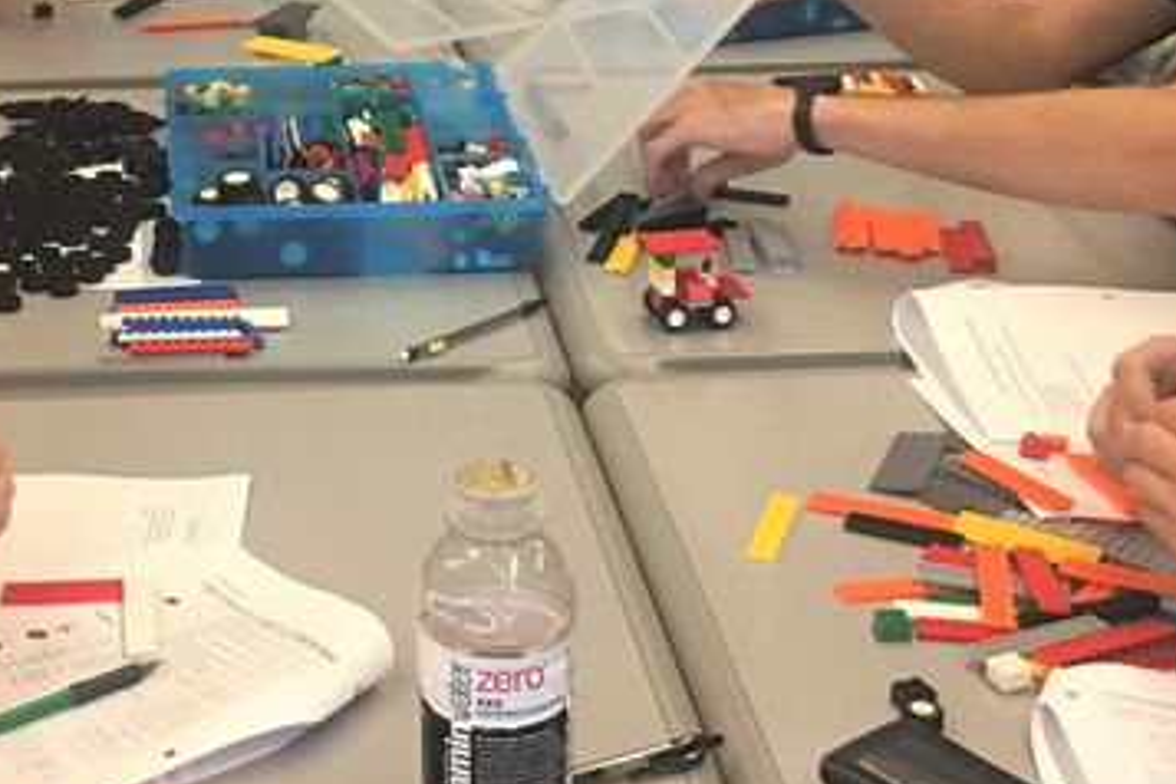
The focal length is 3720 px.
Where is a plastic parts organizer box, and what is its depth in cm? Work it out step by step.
Location: (337, 163)
Edges: (166, 159), (541, 186)
Size in pixels = √((541 − 166)² + (186 − 159)²) = 376 px
True size ≈ 21.1 cm
Depth = focal length × true size ÷ size in pixels = 3720 × 21.1 ÷ 376 = 208.8 cm
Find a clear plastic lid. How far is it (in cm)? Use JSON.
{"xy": [647, 21], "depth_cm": 226.4}
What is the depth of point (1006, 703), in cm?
155.1
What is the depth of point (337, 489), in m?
1.738
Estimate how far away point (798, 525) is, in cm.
170.3
